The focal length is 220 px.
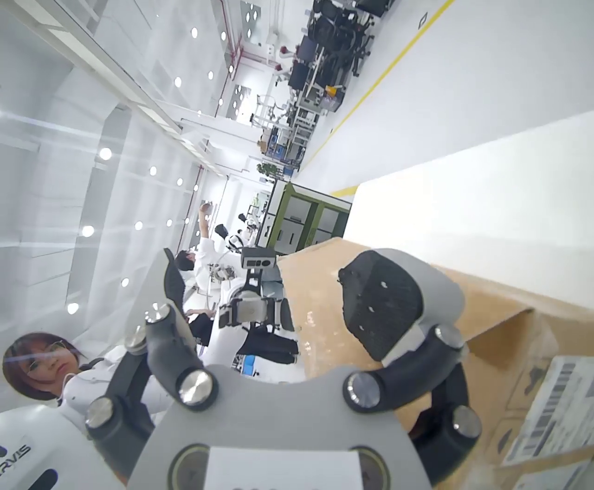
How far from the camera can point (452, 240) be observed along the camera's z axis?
1.121 feet

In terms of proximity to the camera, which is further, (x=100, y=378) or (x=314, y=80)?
(x=314, y=80)

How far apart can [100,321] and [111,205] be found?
2.744 metres

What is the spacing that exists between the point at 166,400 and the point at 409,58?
3046 millimetres

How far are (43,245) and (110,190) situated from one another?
4.884ft

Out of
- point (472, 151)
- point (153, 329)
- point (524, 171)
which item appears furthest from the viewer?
point (472, 151)

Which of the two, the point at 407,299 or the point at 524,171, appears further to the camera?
the point at 524,171

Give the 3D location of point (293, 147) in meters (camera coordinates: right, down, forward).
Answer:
(0.142, -2.294, 5.576)

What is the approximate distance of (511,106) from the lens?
0.932 meters

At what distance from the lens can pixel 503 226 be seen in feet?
0.869

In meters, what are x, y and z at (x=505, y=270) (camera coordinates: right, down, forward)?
(0.268, 0.039, 0.252)

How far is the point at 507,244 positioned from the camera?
25.5 centimetres

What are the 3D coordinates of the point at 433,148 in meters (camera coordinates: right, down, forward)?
(0.966, -0.595, 1.405)

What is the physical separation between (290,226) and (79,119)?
3.866 meters

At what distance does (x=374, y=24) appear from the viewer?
331.4 cm

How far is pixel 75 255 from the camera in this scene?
13.046 feet

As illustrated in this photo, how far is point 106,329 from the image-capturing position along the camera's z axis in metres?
4.932

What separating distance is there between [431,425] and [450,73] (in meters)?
2.099

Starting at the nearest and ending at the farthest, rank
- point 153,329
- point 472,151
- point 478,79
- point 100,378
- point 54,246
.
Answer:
point 153,329, point 472,151, point 100,378, point 478,79, point 54,246

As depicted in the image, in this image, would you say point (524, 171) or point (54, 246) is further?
point (54, 246)

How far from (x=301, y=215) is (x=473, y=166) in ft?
5.330

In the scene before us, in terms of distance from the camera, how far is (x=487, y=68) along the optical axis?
43.14 inches

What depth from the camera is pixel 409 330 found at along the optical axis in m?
0.071
